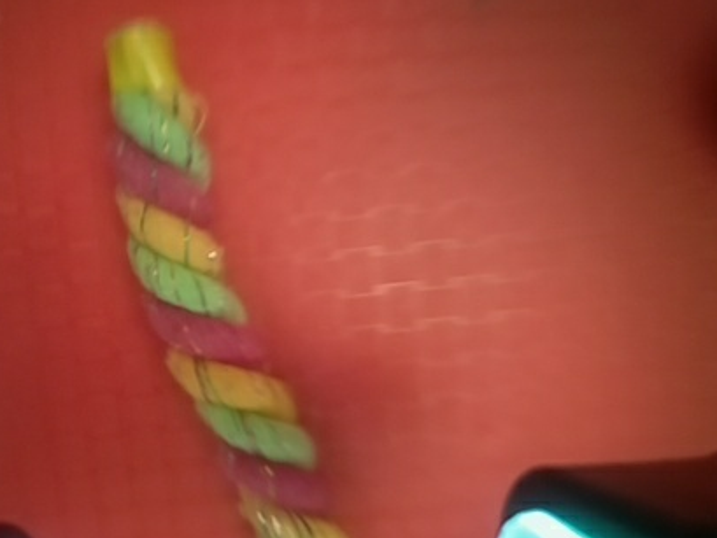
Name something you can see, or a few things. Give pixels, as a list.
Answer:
- multicolored rope (225, 389)

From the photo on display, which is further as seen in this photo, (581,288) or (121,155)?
(581,288)

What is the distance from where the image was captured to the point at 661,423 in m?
0.14

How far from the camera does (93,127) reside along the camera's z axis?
117 millimetres

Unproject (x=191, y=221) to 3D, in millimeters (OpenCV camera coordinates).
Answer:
(-31, -9, 107)

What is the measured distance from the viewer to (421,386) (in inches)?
4.97

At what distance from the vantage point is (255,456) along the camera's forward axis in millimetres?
107

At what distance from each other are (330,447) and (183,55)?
89mm

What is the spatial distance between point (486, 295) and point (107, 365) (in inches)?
3.25

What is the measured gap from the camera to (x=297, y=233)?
123 mm

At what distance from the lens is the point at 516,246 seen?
131 millimetres

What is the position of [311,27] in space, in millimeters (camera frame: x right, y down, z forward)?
(-10, -51, 126)

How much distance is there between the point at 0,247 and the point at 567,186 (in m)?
0.12

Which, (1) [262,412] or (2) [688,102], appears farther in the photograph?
(2) [688,102]

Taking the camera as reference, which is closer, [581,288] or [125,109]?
[125,109]

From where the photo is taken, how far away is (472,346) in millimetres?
128

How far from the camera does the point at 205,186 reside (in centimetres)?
11.1

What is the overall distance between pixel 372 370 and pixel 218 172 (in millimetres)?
53
